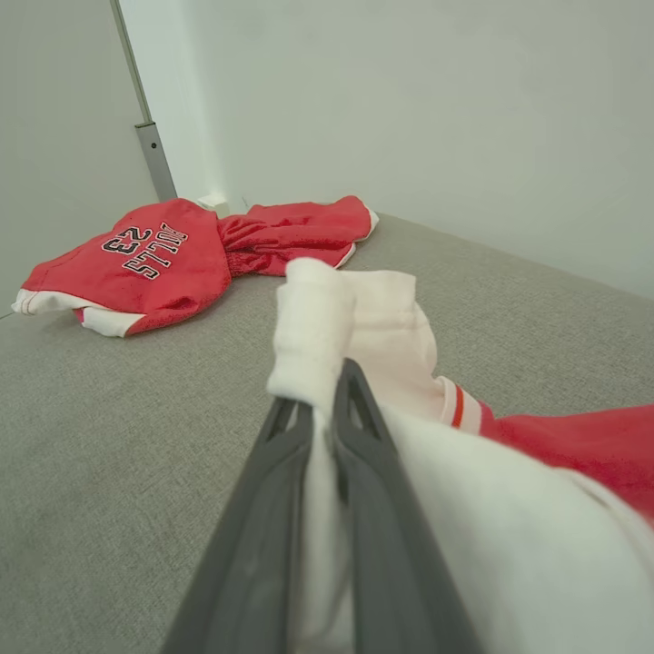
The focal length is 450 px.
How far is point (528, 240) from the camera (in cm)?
54.8
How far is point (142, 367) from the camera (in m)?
0.305
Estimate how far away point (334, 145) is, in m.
0.728
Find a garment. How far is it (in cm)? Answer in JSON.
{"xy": [147, 273], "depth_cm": 35.7}
